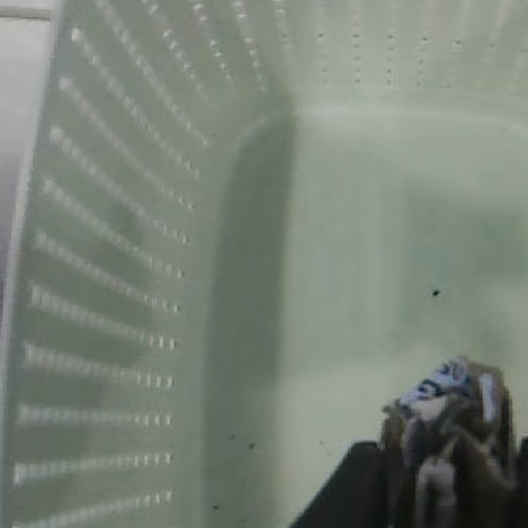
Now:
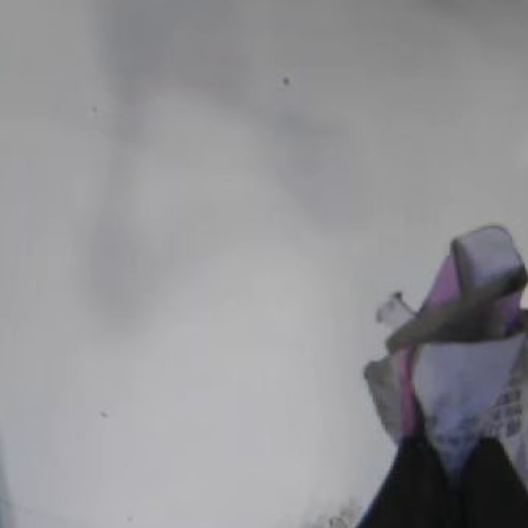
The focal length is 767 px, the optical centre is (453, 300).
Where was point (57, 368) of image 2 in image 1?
out of view
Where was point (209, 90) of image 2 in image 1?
out of view
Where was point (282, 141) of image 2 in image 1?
out of view
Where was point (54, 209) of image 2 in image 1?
out of view
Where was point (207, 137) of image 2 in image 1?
out of view
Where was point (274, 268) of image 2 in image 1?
out of view
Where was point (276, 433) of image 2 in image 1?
out of view
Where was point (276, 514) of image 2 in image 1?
out of view
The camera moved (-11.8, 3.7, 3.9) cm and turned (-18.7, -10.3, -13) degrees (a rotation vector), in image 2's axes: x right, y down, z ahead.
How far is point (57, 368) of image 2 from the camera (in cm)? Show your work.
In image 1: out of view, so can't triangulate
Depth ~ 22.9 cm
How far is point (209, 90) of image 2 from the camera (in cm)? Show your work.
In image 1: out of view, so can't triangulate
Depth ~ 21.2 cm
